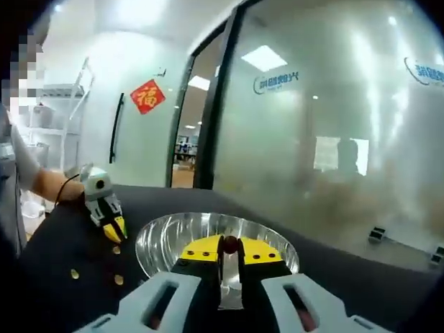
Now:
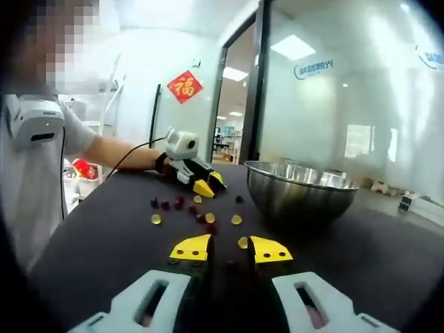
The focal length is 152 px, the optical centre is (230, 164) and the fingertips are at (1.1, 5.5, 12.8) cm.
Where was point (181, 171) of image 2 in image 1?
[93, 213]
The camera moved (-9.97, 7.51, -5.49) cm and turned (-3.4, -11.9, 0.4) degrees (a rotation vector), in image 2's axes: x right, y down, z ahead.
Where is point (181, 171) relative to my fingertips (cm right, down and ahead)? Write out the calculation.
Match in image 1: (93, 213)
Lens distortion: too large to triangulate
Depth by eye: about 34.5 cm
Right of the camera: about -11.3 cm
Down from the camera: about 1.6 cm
From the fingertips = (right, down, depth) - fingertips = (-11.3, 1.6, 34.5) - (1.1, 5.5, 12.8) = (-12.4, -3.9, 21.7) cm
Between the fingers? no
